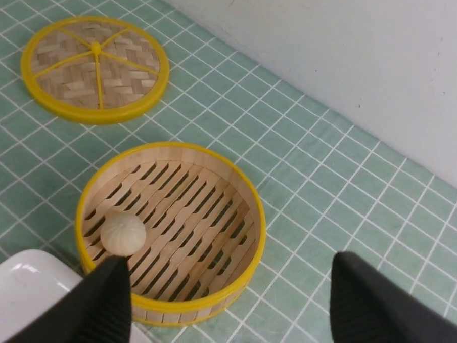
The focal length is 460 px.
quick one: does the lid seen at (94,61) move right or left to get to the basket seen at (168,181)? -> right
Please say whether the lid seen at (94,61) is too wide for gripper fingers that open to 0.14 m. Return a boolean. -> true
Which direction on screen, down or up, brings the basket seen at (168,181) to the lid seen at (94,61)? -> up
